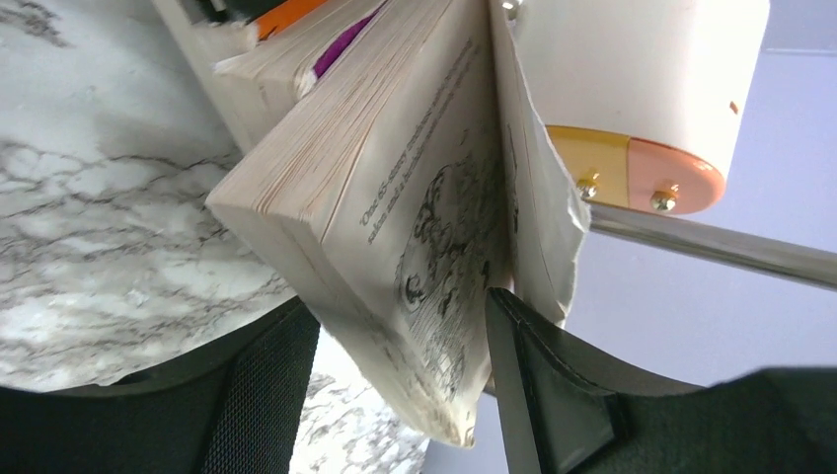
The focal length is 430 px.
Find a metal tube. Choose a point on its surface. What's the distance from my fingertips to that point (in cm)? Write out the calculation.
Where the fingertips would meet: pixel (401, 295), depth ≈ 14.9 cm
Metal tube: pixel (800, 264), depth ≈ 27.8 cm
Ahead = object depth − fingertip depth = 27.8 − 14.9 = 12.9 cm
Right of the fingertips ≈ 25.6 cm
Down from the fingertips ≈ -0.4 cm
Total distance = √(ahead² + right² + down²) = √(12.9² + 25.6² + (-0.4)²) = 28.7 cm
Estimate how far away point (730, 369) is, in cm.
53.9
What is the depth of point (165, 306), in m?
0.230
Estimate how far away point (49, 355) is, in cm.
18.9
